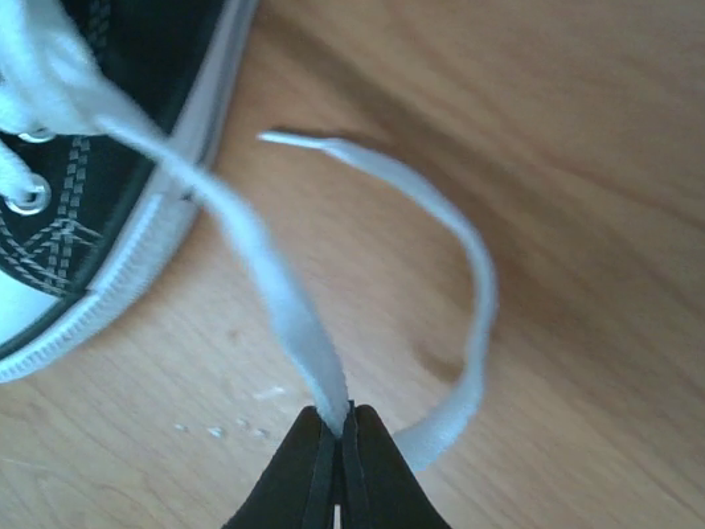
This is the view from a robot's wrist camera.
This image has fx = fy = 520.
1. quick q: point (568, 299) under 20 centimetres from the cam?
Yes
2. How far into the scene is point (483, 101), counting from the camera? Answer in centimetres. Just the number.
12.4
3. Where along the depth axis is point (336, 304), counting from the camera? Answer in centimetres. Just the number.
14.1
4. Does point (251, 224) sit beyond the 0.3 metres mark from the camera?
No
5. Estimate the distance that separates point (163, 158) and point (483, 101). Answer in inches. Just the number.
3.0
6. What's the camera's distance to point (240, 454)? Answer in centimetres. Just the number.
15.7
